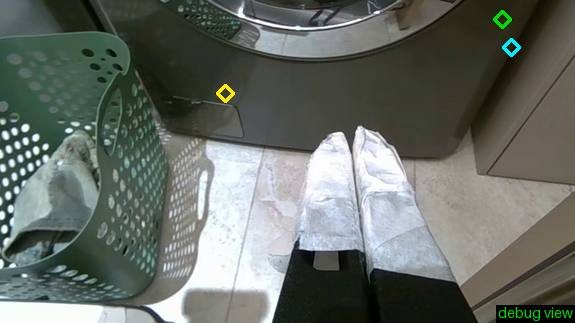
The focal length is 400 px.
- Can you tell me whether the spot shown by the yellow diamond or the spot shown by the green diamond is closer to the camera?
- the spot shown by the green diamond
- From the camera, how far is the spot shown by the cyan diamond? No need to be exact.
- 23 inches
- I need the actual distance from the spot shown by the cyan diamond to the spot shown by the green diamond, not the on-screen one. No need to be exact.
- 3 inches
